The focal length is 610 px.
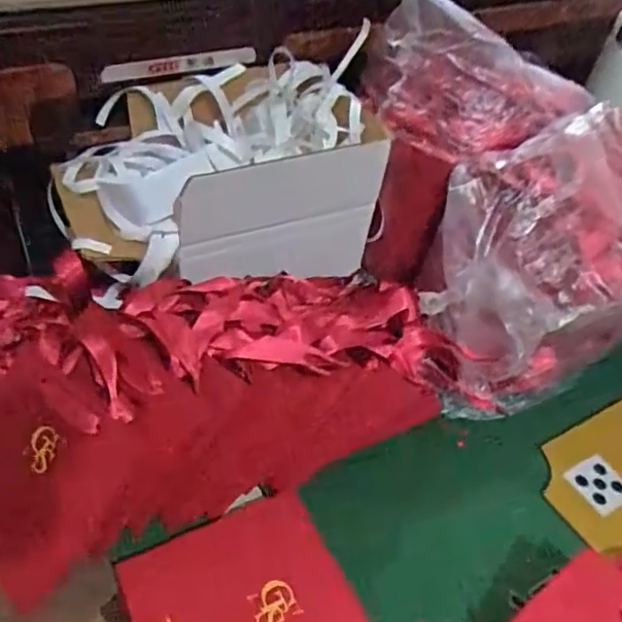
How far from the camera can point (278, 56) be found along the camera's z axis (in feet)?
1.89

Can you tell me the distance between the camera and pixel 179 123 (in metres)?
0.57

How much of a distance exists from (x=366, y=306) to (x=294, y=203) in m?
0.12

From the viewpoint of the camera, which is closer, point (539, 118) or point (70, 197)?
point (70, 197)

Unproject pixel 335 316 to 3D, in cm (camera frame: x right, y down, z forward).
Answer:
(1.9, 0.5, 50.6)

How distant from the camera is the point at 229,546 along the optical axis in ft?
1.40

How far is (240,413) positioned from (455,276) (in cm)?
22.4

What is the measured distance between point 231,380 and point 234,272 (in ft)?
0.44

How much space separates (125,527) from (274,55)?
1.422 feet

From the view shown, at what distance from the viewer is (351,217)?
0.55 meters

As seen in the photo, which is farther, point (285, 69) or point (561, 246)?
point (285, 69)

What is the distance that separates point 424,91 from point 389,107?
33 millimetres

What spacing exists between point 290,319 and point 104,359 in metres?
0.15

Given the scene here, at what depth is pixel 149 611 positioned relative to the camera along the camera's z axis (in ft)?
1.29

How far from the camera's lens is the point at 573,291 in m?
0.46

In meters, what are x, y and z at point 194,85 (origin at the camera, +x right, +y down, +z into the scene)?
(-0.105, -0.200, 0.544)

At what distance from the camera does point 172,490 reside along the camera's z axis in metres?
0.45

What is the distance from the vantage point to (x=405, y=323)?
567 mm

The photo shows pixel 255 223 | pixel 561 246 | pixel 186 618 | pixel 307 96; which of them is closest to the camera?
pixel 186 618

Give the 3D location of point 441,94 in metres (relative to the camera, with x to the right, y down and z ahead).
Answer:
(0.114, -0.193, 0.563)

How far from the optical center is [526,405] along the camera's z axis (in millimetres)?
560

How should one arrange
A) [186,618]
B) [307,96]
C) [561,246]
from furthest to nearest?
1. [307,96]
2. [561,246]
3. [186,618]

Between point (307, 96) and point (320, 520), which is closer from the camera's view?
point (320, 520)
